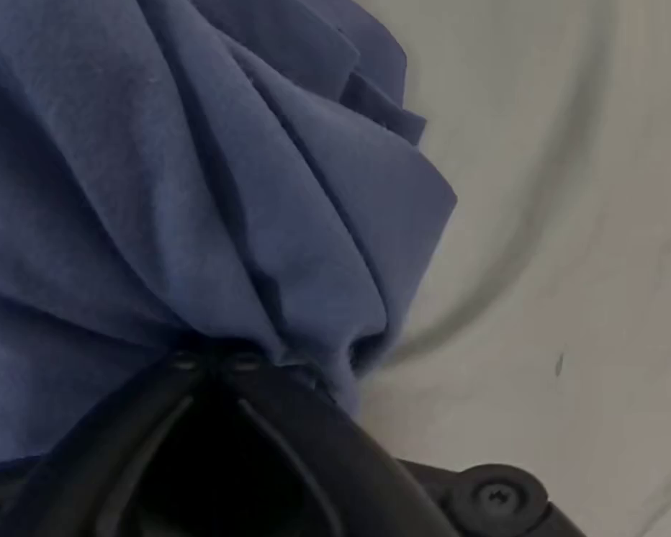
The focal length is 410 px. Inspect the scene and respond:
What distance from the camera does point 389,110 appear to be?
4.10 inches

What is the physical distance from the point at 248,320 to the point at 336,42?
0.074m

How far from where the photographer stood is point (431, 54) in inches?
4.10

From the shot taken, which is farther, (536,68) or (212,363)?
(536,68)

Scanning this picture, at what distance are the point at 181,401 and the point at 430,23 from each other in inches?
4.60

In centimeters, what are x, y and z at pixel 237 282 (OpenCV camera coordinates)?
(-2.2, 0.3, 9.1)

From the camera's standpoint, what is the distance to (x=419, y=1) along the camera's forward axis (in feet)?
0.340

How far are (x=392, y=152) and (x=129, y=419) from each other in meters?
0.083

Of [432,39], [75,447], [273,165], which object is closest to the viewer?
[75,447]

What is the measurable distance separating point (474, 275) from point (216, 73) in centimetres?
8.1

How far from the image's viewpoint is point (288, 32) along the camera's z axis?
3.73 inches

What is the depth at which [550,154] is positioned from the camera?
0.111 metres

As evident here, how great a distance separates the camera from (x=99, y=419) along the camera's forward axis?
0.220ft

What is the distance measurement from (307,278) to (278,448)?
0.039 meters

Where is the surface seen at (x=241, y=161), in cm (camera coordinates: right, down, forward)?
(-1.9, -2.2, 8.1)

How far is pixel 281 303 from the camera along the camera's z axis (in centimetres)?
9.7

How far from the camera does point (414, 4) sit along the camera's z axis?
0.339ft

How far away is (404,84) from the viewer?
10.6cm

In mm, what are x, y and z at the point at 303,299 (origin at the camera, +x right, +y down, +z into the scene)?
(-7, 7, 98)

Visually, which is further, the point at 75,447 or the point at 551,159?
the point at 551,159

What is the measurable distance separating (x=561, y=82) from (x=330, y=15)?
0.255 ft

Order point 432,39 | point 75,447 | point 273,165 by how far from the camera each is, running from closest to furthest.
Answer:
point 75,447 → point 273,165 → point 432,39
